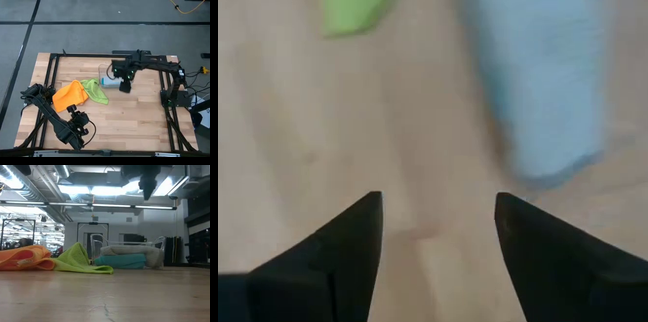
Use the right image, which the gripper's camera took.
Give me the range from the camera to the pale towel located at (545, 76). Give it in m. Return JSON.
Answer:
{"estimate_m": 0.225}
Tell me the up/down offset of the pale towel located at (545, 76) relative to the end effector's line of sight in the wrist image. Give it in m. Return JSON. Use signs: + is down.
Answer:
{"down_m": -0.028}
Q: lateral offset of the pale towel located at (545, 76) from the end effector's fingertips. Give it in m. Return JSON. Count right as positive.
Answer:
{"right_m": 0.080}
